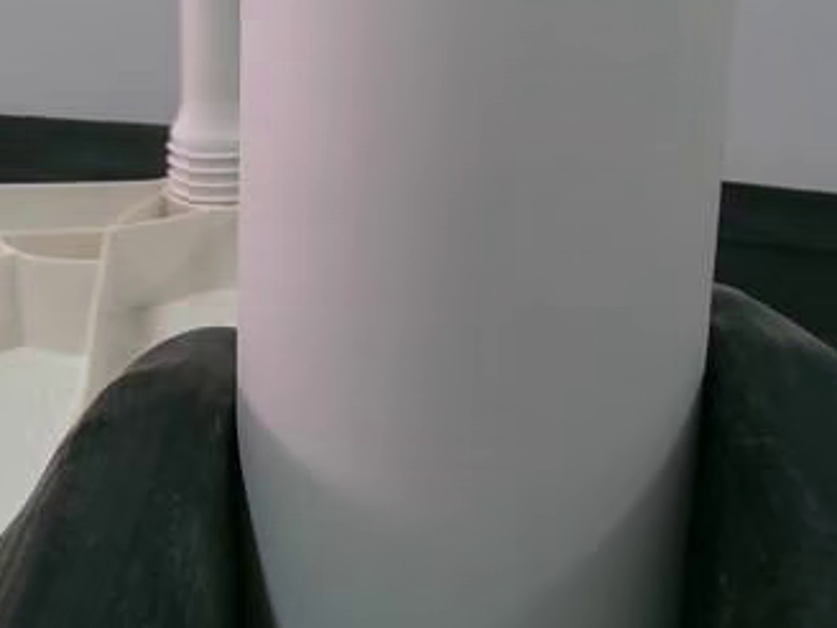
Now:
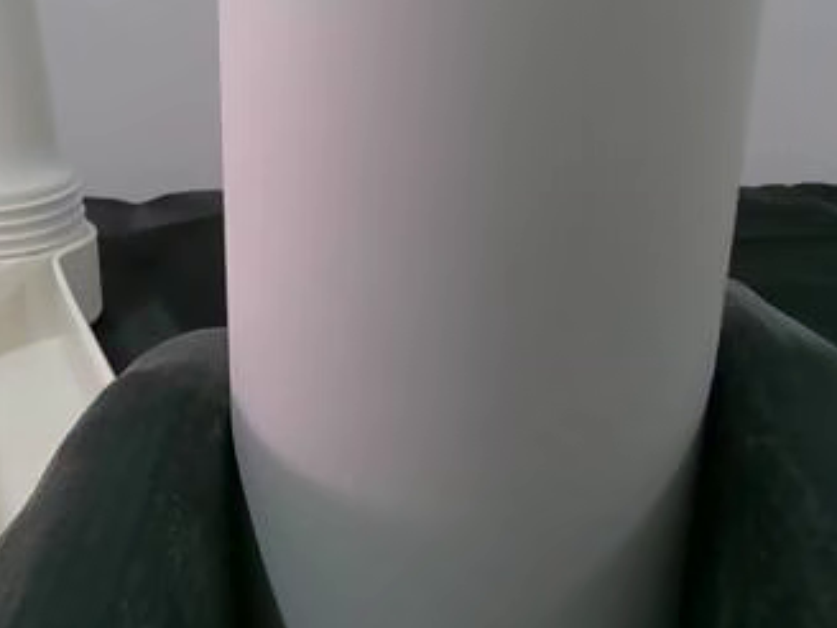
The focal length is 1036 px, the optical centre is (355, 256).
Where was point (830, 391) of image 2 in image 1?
on the gripper
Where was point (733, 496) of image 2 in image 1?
on the gripper
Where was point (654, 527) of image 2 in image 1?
on the gripper
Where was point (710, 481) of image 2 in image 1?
on the gripper
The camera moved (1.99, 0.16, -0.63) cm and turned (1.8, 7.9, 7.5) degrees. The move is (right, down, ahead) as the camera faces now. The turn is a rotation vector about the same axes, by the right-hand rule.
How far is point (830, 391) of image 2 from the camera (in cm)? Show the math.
Match in image 1: it moves with the camera, so can't triangulate
Depth by eye ~ 6.8 cm
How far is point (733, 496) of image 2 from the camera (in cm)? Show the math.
Match in image 1: it moves with the camera, so can't triangulate
Depth by eye ~ 6.7 cm
